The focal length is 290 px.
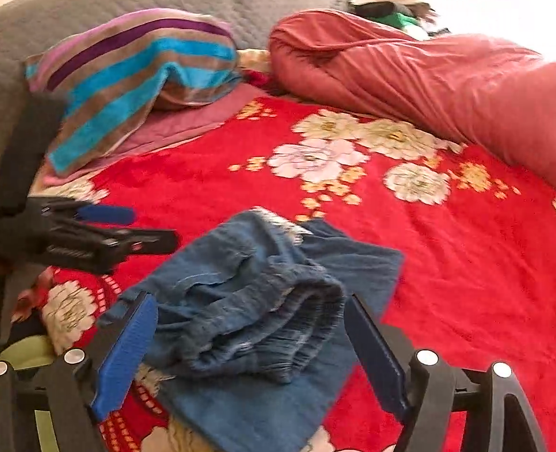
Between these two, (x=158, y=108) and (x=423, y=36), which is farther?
(x=423, y=36)

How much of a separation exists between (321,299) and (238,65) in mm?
799

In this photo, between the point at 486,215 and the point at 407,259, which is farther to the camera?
the point at 486,215

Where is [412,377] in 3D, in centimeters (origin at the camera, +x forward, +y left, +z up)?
(7.3, -4.2, -4.6)

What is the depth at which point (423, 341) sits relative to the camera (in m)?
0.213

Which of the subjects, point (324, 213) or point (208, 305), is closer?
point (208, 305)

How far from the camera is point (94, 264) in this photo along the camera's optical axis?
0.137 metres

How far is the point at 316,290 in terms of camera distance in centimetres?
20.9

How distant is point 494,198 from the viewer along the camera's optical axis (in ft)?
1.184

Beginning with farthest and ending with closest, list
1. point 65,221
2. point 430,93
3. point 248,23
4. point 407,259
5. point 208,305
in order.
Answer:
point 248,23, point 430,93, point 407,259, point 208,305, point 65,221

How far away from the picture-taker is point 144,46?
55.0 centimetres

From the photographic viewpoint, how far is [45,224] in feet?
0.419

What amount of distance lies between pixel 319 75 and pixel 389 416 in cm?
79.5

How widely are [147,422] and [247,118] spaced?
2.210 ft

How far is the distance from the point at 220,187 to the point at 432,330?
349 millimetres

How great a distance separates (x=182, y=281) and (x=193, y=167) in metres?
0.331

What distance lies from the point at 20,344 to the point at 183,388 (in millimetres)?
224

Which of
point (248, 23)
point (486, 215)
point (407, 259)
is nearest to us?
point (407, 259)

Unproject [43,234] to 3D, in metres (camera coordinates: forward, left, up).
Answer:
(0.122, 0.128, -0.005)

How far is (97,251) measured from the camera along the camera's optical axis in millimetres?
138

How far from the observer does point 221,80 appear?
72.0cm

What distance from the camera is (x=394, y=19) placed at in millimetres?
1417

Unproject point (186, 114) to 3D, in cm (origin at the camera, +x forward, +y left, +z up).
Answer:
(68.8, 23.3, 28.9)
